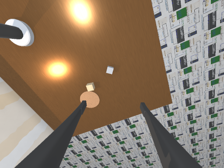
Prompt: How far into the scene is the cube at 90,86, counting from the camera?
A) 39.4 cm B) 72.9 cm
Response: A

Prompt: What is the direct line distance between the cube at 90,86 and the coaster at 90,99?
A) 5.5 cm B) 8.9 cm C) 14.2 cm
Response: B

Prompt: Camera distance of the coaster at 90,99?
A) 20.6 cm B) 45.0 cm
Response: B

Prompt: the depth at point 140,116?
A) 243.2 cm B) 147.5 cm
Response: B

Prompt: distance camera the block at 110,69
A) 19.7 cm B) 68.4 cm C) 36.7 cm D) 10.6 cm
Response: C

